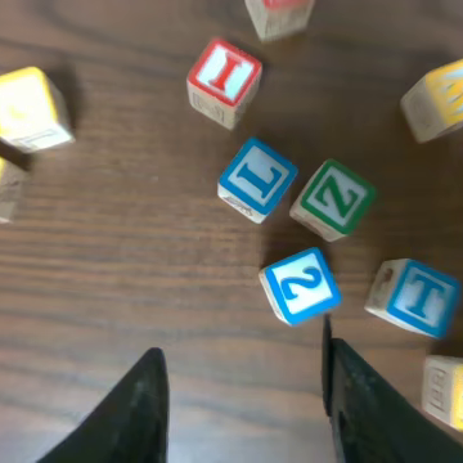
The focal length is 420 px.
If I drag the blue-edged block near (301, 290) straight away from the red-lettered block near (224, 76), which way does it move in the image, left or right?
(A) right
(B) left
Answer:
A
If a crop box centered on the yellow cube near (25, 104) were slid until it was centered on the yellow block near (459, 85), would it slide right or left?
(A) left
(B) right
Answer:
B
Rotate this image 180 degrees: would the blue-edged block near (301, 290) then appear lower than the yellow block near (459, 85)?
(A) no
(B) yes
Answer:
A
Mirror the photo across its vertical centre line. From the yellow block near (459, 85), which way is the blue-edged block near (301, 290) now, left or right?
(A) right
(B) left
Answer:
A
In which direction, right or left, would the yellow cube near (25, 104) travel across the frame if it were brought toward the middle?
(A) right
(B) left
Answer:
A
